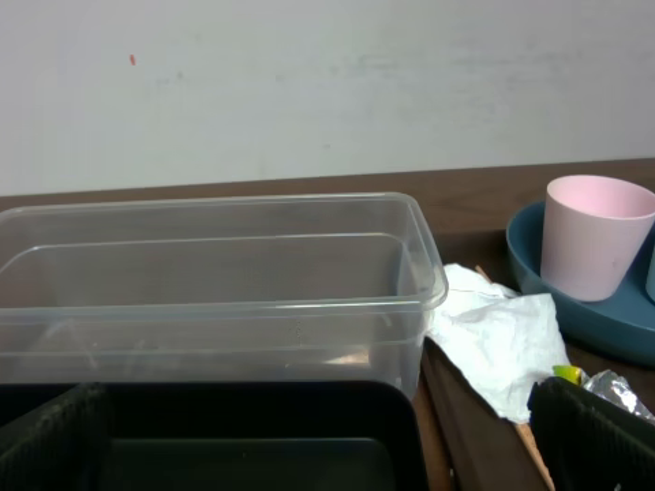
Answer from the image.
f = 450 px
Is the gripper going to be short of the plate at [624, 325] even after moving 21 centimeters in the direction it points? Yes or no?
no
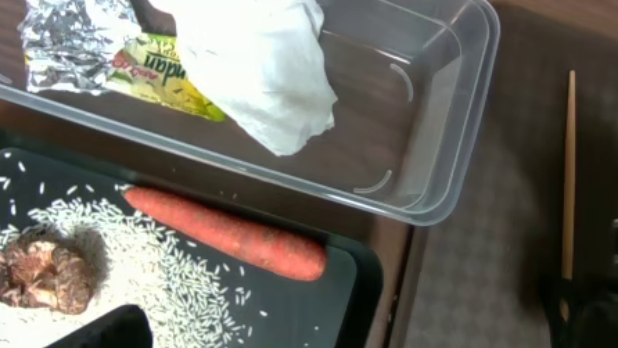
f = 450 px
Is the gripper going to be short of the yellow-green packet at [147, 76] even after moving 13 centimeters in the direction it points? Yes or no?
yes
